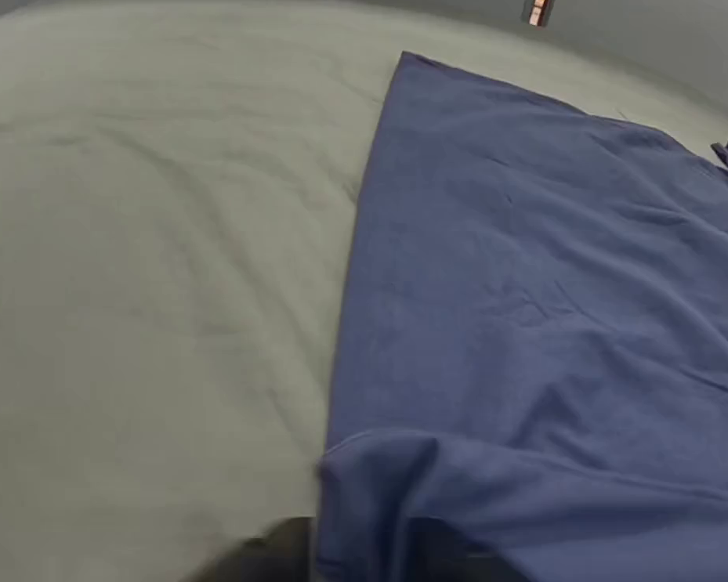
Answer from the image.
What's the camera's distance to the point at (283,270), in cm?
Estimated at 19.3 cm.

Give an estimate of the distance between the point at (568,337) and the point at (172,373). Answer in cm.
Roughly 16.9 cm.

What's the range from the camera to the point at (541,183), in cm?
Somewhere near 27.0 cm.

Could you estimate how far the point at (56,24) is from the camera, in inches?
Roughly 18.8 in.

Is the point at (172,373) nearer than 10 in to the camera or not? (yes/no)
Yes.

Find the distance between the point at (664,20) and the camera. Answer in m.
About 1.090 m from the camera.

